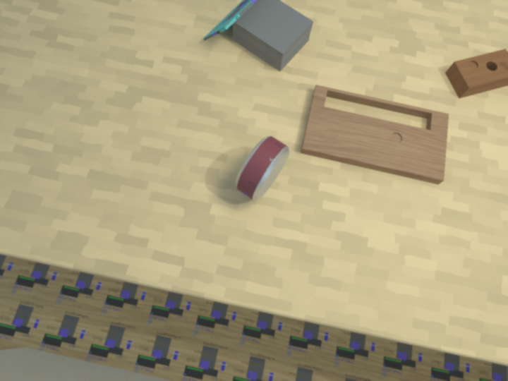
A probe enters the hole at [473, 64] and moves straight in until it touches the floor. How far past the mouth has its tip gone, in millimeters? about 3 mm
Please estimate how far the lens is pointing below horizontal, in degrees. about 71°
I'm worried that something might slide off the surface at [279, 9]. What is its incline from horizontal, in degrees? about 0°
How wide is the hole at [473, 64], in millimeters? about 15 mm
